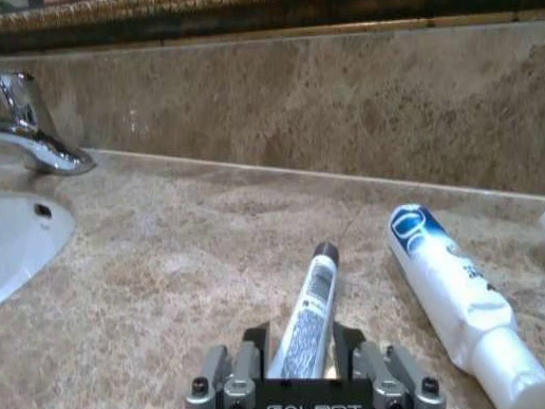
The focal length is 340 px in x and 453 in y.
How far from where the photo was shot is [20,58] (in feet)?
2.103

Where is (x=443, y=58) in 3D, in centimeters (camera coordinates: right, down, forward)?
(16.8, -10.8, 33.8)

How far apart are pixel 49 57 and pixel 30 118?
12.0cm

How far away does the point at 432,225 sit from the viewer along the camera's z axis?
0.794 ft

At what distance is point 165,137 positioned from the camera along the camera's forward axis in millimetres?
538

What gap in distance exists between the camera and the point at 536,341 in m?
0.205

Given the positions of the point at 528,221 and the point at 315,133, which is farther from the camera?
the point at 315,133

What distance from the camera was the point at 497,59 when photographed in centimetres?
31.8

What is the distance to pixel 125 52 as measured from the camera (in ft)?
1.719

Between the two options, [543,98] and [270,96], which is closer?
[543,98]

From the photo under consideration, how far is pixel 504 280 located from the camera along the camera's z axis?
0.251m

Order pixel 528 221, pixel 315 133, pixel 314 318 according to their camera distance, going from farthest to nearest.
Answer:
pixel 315 133 > pixel 528 221 > pixel 314 318

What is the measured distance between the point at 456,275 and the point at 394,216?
0.238ft

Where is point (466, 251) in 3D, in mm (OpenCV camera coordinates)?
(164, 30, 284)

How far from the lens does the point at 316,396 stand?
12.9 centimetres

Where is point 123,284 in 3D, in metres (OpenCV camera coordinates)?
(-0.131, 0.053, 0.303)

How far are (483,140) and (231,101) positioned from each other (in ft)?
0.978

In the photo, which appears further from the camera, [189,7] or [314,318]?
[189,7]

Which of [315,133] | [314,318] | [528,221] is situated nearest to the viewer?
[314,318]

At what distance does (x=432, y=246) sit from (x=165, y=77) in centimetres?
41.2

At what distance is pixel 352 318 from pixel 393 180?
19.3 centimetres

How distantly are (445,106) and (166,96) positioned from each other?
0.371 metres

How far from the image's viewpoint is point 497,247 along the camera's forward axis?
0.923ft
